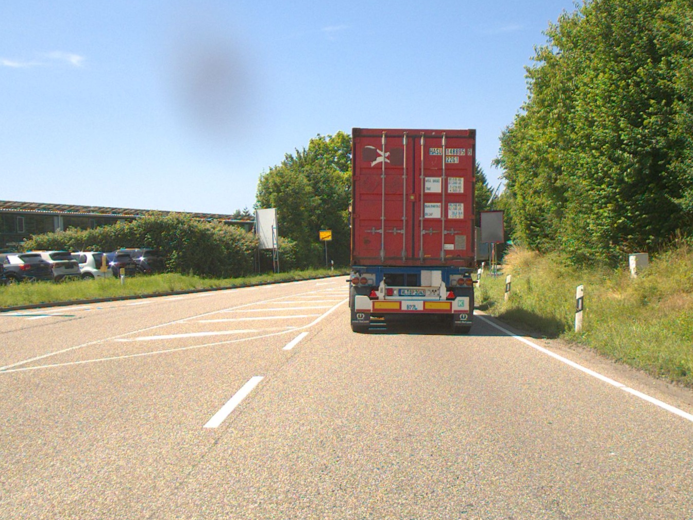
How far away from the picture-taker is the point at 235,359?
479 inches

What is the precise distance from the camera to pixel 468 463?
247 inches

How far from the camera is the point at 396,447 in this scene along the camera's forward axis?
6.75 meters

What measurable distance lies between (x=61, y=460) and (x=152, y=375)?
4.10 m

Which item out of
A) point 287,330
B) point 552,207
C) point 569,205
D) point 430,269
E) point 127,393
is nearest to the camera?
point 127,393

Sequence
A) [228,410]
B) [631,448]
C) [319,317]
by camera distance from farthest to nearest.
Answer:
[319,317], [228,410], [631,448]

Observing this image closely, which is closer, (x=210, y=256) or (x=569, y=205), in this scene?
(x=569, y=205)

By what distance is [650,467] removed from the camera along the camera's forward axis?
609 centimetres

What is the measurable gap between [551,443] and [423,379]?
363cm

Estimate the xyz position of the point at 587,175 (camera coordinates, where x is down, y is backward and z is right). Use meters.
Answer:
(-2.38, -24.49, 7.15)

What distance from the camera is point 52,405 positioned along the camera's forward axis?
852cm

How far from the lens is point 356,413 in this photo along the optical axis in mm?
8058

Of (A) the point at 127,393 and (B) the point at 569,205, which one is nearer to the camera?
(A) the point at 127,393

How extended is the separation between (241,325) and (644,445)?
40.9ft

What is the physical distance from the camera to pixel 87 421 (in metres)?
7.75

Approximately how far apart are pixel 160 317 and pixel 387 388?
1220cm

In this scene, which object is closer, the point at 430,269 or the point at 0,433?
the point at 0,433

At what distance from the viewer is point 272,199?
60941 millimetres

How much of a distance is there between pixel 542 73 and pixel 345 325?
42.7 ft

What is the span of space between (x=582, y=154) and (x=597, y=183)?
96 centimetres

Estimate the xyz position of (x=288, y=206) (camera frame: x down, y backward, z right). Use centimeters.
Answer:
(-374, -6143, -424)

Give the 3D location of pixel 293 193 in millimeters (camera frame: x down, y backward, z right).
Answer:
(-4717, -61896, -3900)

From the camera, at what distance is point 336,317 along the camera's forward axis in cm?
2102
